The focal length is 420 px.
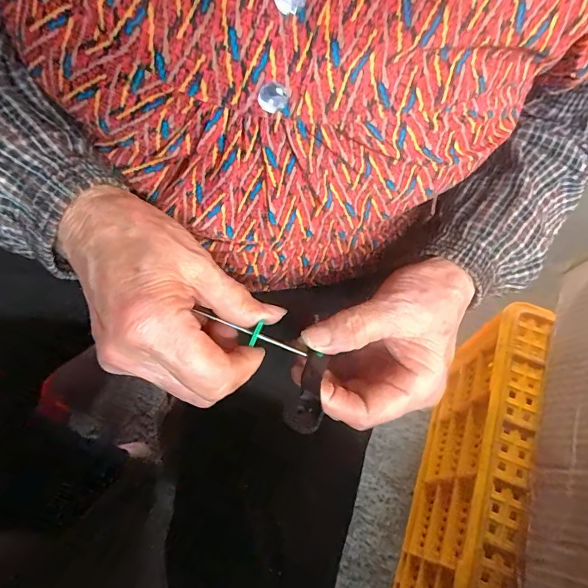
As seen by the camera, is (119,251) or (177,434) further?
(177,434)

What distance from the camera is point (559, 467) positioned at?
343 millimetres

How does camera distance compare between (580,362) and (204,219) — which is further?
(580,362)

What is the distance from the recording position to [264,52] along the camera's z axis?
179mm

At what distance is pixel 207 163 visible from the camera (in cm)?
22.4

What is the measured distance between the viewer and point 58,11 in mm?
176

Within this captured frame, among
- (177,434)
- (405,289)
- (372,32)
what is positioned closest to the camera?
(372,32)

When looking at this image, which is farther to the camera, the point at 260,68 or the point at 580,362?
the point at 580,362

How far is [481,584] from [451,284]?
0.388m

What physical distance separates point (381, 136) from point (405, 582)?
667 millimetres

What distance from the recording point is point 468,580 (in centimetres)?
44.5

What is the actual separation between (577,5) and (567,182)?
156 millimetres

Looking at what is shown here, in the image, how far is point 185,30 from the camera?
17.2 centimetres

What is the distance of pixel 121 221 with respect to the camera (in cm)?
19.3

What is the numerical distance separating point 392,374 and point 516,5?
0.588 feet

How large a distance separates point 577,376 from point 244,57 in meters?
0.374

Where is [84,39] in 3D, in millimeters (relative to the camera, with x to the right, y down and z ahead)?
(-90, -110, 179)

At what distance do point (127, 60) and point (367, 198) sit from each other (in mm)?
142

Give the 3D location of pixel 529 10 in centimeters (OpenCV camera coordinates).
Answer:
(9.9, -12.0, 17.1)

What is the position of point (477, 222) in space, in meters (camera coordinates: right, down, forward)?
(0.119, -0.046, 0.268)

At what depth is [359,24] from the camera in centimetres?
17.5

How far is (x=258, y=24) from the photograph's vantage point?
17.2cm

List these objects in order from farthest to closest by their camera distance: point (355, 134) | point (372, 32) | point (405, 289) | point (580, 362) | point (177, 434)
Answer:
point (177, 434)
point (580, 362)
point (405, 289)
point (355, 134)
point (372, 32)
